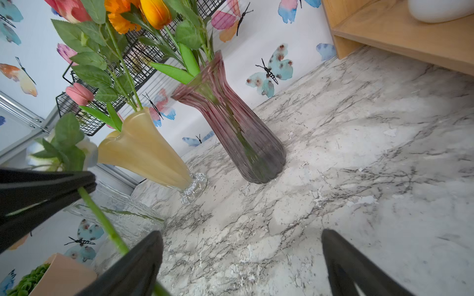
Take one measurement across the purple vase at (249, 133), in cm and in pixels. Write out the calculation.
Actual size ≈ 20.3 cm
Edges: (197, 75), (281, 170)
Apparent size = sqrt((281 - 197)^2 + (170 - 75)^2) = 127 px
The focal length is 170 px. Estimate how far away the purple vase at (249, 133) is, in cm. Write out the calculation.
Depth = focal length * actual size / apparent size = 170 * 20.3 / 127 = 27.2 cm
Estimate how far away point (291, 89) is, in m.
0.492
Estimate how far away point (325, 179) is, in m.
0.254
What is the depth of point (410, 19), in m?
0.251
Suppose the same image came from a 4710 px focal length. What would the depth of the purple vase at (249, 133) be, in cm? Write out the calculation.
Depth = focal length * actual size / apparent size = 4710 * 20.3 / 127 = 752.9 cm
